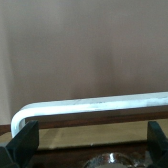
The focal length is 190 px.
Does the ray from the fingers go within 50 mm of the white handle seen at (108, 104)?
Yep.
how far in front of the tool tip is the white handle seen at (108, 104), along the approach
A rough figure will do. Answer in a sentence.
Measured along the approach axis, the fingertips are short of the white handle seen at (108, 104) by 9 mm.
